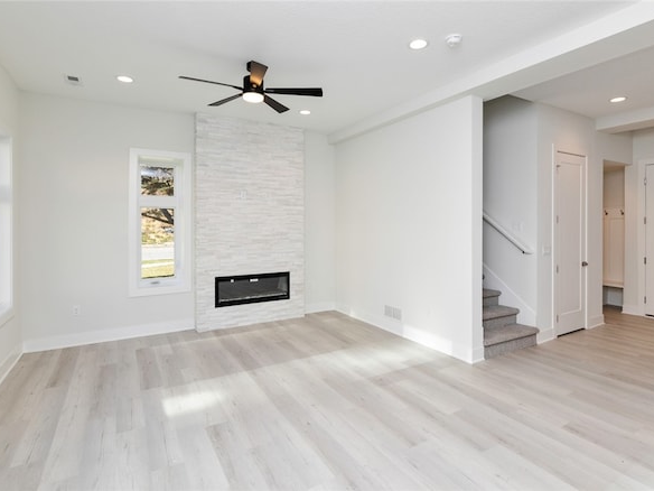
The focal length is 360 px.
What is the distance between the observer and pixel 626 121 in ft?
16.0

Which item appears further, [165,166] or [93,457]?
[165,166]

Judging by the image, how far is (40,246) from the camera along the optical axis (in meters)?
4.23

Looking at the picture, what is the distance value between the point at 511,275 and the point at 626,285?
2.78 meters

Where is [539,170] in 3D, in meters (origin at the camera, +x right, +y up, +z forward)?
(2.59, 0.91, 4.41)

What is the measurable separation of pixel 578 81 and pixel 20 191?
6216 mm

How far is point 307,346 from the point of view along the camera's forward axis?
4352 mm

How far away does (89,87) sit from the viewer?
3.99 m

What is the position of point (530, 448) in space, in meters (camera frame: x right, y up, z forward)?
(1.30, -1.30, 2.31)

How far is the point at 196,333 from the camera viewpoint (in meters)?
4.89

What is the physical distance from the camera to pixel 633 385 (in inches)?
127

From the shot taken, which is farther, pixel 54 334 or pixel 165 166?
pixel 165 166

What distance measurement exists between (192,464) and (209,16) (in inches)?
118

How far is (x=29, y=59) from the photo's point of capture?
3.33 m

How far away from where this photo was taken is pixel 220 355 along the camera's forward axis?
4.05 meters

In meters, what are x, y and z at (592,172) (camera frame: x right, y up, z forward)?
(3.78, 1.04, 5.13)

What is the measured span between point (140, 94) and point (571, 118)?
5461 millimetres

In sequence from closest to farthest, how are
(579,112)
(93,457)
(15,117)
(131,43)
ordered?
(93,457) < (131,43) < (15,117) < (579,112)

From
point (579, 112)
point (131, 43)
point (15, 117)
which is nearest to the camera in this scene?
point (131, 43)

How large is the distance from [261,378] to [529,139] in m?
4.17

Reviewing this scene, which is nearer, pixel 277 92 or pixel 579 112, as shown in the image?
pixel 277 92

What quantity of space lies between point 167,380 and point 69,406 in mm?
749

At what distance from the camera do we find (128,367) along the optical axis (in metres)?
3.72
